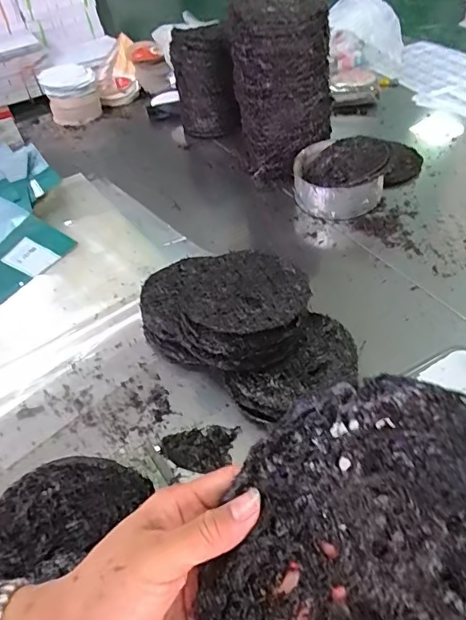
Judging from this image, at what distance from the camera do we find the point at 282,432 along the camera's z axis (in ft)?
0.87

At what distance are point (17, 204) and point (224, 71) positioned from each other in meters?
0.62

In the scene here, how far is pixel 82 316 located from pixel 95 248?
0.653 ft

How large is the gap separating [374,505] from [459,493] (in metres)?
0.04

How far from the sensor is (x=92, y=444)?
76.0cm

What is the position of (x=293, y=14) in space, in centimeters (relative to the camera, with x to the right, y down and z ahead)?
(12.3, -60.3, 97.1)

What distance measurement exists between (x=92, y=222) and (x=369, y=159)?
651mm

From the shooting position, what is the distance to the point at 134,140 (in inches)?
55.49

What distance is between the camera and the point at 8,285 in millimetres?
1004

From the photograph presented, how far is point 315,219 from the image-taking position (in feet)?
3.53

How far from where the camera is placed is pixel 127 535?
0.25m

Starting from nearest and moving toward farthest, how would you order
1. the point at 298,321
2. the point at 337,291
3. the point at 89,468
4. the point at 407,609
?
1. the point at 407,609
2. the point at 89,468
3. the point at 298,321
4. the point at 337,291

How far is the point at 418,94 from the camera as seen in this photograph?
1.41 meters

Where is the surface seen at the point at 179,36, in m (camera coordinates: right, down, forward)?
(-0.137, -0.701, 1.226)

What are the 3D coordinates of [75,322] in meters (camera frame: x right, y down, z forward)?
(-0.302, 0.024, 0.929)

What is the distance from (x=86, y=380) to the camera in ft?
2.76

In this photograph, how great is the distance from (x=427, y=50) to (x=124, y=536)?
1.81 metres

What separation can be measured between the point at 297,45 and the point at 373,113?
50.8 cm

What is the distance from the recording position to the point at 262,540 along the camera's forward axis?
0.822 ft

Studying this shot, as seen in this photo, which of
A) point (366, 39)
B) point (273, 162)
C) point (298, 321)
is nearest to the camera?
point (298, 321)

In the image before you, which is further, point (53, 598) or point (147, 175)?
point (147, 175)

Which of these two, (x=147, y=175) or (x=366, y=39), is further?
(x=366, y=39)

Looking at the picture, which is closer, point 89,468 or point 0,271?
point 89,468
